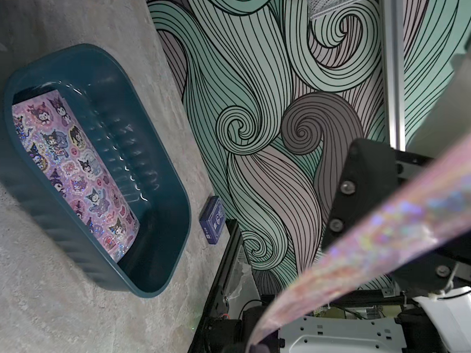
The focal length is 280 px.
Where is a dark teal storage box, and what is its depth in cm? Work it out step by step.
Location: (80, 69)
Edges: (16, 71), (177, 262)
Span in pixels = sqrt((177 - 16)^2 + (262 - 71)^2) = 250 px
Real span: about 24.5 cm
Distance = focal length * real span / span in pixels = 280 * 24.5 / 250 = 27.4 cm
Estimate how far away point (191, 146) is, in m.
0.590
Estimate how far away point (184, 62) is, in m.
0.603
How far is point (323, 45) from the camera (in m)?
0.544
